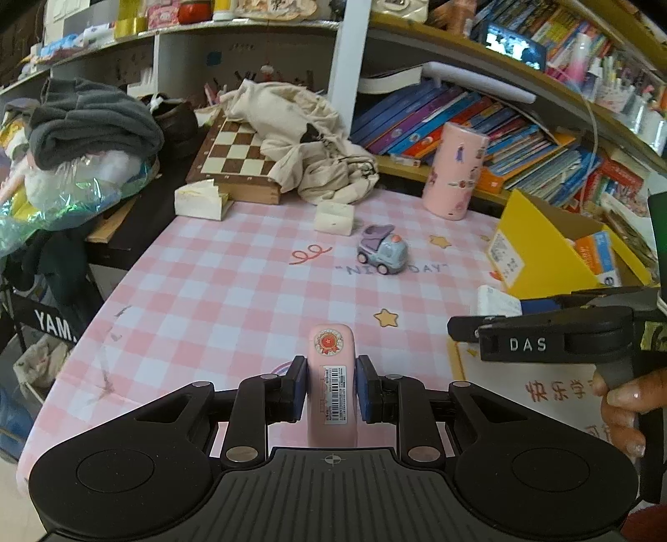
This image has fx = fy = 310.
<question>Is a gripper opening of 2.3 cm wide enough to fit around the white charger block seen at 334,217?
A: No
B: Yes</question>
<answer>A</answer>
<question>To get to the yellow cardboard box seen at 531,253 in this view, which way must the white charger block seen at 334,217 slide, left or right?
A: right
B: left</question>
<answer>A</answer>
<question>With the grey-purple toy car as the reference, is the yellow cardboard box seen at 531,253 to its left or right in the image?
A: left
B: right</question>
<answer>B</answer>
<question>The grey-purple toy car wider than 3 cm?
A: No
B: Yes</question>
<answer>B</answer>
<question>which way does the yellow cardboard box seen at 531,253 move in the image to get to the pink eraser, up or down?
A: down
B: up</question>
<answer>A</answer>
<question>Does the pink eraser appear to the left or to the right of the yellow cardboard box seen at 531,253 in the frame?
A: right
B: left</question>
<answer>B</answer>
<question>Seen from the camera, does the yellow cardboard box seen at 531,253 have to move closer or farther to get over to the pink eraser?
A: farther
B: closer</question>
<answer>B</answer>
